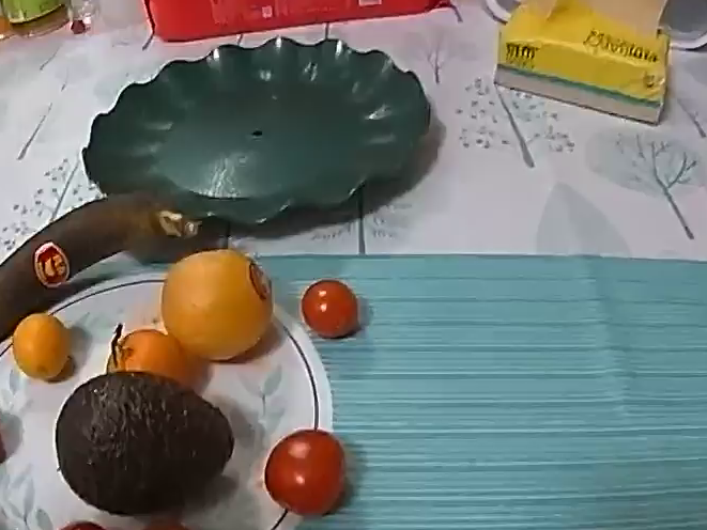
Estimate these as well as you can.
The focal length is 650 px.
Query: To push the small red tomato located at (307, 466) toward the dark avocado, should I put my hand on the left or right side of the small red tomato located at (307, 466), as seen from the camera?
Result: Right
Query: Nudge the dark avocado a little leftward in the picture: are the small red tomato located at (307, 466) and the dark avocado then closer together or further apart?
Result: Further apart
